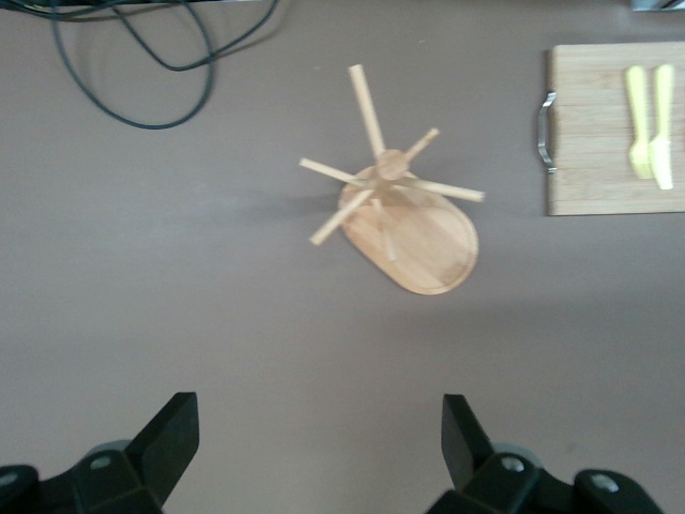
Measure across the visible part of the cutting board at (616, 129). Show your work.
Real span ≈ 23.9 cm
Edges: (616, 44), (616, 213)
Apparent span = 213 - 44 = 169 px
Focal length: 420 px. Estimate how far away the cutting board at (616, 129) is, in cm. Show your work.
Distance from the camera = focal length · real span / apparent span = 420 · 23.9 / 169 = 59.4 cm
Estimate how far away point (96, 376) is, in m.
0.619
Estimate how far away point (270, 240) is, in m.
0.611
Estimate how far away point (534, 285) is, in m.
0.620
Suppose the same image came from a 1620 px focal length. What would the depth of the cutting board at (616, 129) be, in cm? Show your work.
Distance from the camera = focal length · real span / apparent span = 1620 · 23.9 / 169 = 229.1 cm
